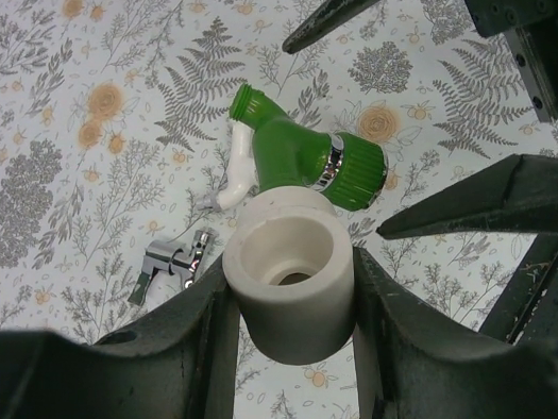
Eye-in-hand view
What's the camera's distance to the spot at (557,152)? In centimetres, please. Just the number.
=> 36
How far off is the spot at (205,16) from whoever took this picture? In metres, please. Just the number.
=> 0.48
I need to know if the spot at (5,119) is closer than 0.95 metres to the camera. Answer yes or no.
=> yes
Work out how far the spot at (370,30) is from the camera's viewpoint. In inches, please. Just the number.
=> 17
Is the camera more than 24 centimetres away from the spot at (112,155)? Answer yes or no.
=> yes
